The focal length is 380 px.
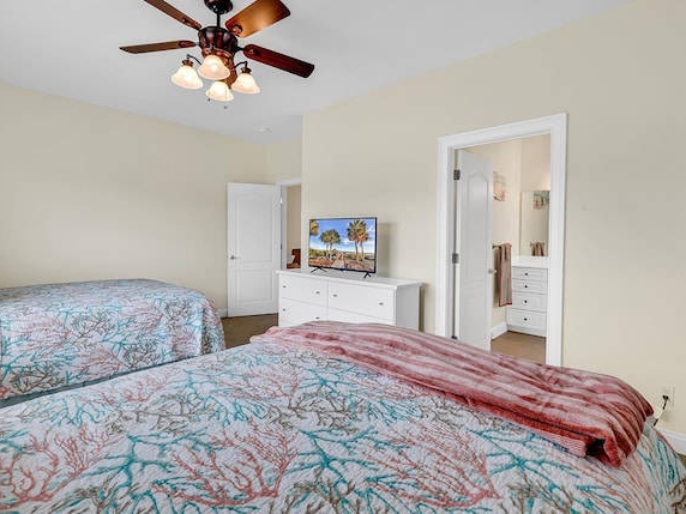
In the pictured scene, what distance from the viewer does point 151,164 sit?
473 cm

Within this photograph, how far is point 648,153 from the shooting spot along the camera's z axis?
2271mm

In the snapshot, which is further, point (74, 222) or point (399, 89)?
point (74, 222)

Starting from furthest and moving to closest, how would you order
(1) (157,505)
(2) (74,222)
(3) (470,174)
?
1. (2) (74,222)
2. (3) (470,174)
3. (1) (157,505)

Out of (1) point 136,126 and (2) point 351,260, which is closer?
(2) point 351,260

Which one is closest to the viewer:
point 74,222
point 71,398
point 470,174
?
point 71,398

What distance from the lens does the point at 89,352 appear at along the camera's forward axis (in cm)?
269

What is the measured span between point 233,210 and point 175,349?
2705 mm

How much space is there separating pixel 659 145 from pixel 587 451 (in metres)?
2.15

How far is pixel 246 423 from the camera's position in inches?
38.5

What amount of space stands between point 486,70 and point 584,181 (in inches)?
45.5

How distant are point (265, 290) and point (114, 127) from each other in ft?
9.32

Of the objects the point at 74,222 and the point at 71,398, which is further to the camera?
the point at 74,222

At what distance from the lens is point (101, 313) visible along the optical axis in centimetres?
282

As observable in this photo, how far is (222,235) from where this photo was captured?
548 centimetres

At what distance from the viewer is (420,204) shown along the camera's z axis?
3.42 meters

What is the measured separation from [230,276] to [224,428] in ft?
15.5

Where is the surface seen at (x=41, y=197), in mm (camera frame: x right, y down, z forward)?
(-3136, -624, 3947)

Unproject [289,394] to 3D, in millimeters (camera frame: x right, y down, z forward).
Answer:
(-163, 421, 1167)

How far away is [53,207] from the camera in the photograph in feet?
13.2

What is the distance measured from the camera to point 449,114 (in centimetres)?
320

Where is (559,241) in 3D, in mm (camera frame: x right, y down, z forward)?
(1464, -106, 2600)

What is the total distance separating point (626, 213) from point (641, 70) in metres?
0.85
